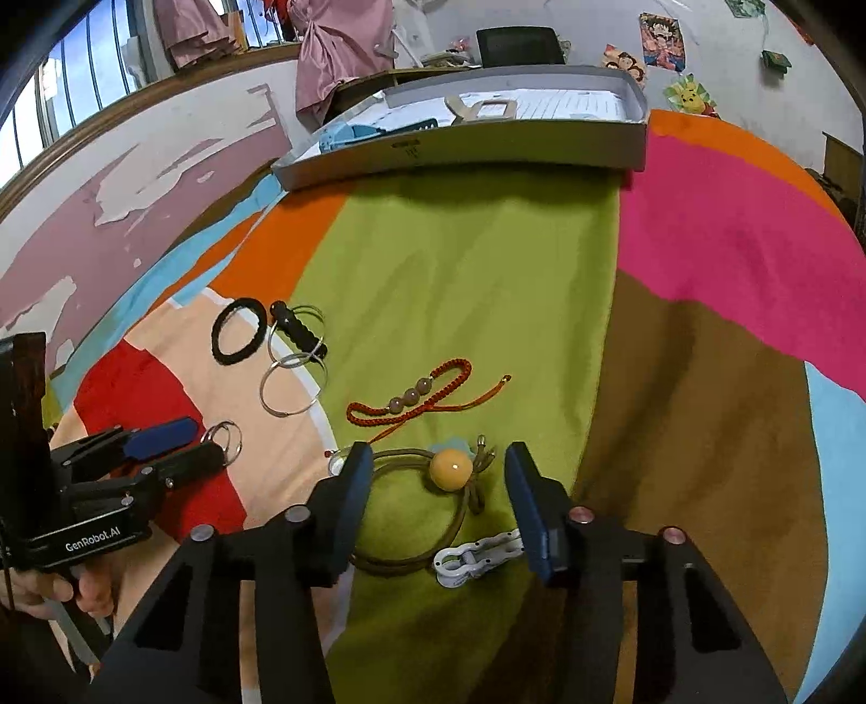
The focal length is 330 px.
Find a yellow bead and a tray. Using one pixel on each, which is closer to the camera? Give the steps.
Yellow bead: pixel (450, 470), depth ≈ 12.8 cm
Tray: pixel (487, 145), depth ≈ 17.8 cm
Compare the depths: 12.8 < 17.8
Closer: yellow bead
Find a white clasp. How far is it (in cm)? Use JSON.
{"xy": [477, 558], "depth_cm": 10.6}
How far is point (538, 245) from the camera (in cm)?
18.3
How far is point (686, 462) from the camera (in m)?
0.102
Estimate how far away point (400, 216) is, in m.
0.226
